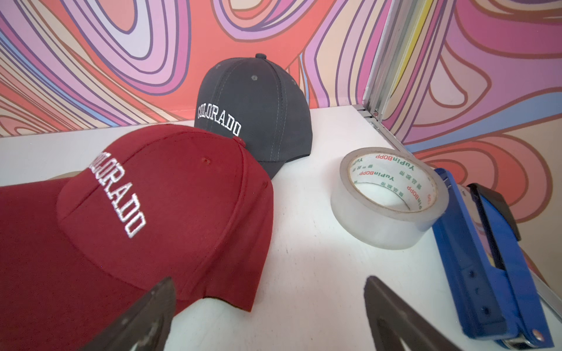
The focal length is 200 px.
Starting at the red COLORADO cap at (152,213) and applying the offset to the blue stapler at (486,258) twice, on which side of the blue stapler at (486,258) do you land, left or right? Right
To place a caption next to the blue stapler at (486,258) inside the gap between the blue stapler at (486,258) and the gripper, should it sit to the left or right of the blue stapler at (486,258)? Left
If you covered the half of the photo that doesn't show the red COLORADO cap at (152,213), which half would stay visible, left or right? Left
